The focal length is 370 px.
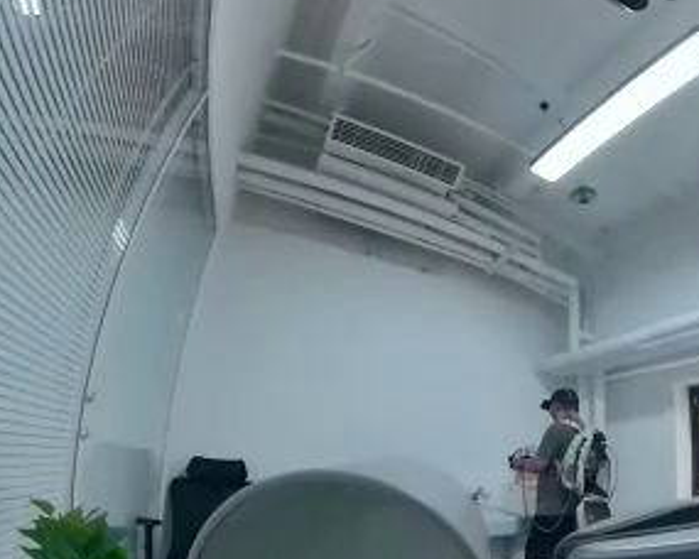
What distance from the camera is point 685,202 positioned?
7.490 feet

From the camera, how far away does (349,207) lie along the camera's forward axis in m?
2.694

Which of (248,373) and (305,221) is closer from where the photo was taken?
(248,373)

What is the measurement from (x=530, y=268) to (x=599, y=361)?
0.983 metres

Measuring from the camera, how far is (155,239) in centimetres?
152.1

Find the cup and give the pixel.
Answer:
(332,550)

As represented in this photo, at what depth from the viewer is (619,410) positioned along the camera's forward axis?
2375mm

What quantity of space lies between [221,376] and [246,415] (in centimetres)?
28.3

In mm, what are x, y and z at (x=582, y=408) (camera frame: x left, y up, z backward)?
(-1971, -1058, -2624)

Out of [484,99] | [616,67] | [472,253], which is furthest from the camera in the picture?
[472,253]

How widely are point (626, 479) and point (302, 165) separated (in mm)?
3532

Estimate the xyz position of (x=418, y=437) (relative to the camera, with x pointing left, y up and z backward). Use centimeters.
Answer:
(-44.6, -112.3, -248.7)

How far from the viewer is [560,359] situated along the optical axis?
2706 mm

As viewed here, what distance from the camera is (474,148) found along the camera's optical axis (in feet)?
9.278

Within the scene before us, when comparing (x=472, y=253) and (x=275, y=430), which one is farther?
(x=472, y=253)

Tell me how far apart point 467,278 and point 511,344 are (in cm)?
71.6

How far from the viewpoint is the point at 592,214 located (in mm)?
2850

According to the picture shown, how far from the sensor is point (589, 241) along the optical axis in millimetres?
3086
